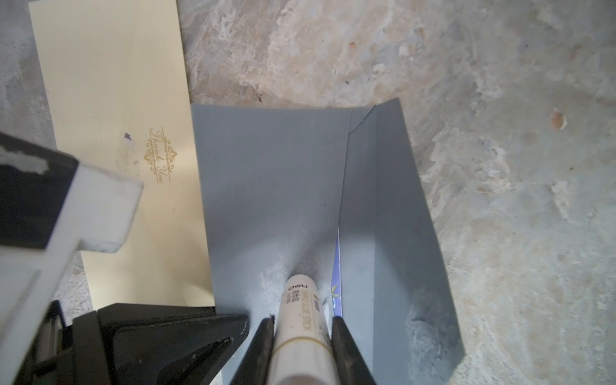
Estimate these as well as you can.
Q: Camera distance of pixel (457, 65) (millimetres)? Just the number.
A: 126
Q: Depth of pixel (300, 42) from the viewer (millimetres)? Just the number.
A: 136
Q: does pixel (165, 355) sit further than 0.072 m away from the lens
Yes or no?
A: Yes.
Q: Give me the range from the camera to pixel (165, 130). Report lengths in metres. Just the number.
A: 0.152
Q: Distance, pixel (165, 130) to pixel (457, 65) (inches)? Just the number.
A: 7.4
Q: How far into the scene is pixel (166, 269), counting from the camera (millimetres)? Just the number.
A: 163
